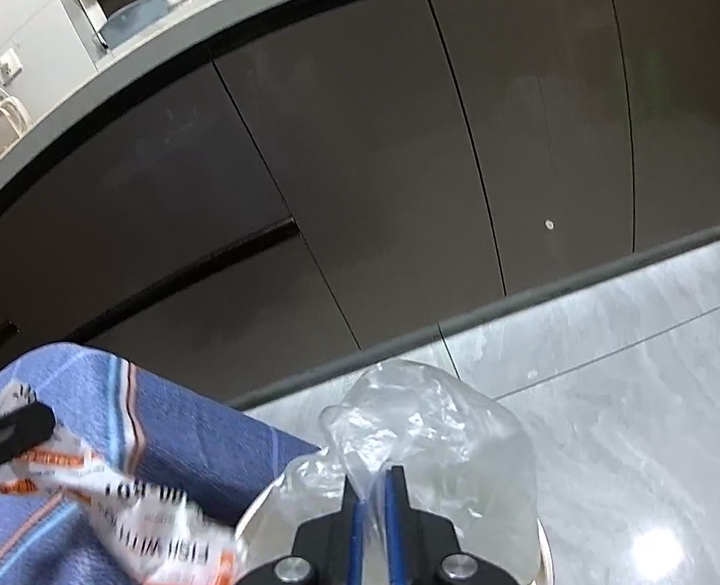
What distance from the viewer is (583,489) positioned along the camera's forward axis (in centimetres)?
59.8

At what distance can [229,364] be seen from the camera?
93.2 centimetres

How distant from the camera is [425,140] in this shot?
708 millimetres

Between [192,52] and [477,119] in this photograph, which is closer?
[192,52]

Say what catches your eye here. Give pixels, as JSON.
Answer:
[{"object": "crumpled clear plastic bag", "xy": [444, 437]}]

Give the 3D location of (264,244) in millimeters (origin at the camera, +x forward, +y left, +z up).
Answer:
(782, 171, 89)

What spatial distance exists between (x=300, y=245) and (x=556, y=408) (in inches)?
21.81

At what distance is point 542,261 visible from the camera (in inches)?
34.64

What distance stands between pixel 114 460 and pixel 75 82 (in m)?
1.287

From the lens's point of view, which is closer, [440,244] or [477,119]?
[477,119]

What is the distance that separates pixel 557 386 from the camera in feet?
2.538

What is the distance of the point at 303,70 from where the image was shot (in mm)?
618

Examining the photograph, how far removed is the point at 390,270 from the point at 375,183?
183mm

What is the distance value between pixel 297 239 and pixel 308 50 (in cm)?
33.6

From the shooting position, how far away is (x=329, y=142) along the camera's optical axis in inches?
27.25

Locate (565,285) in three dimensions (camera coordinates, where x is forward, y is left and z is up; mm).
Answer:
(929, -463, 30)

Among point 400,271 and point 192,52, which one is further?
point 400,271

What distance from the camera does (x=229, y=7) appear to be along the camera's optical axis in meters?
0.537
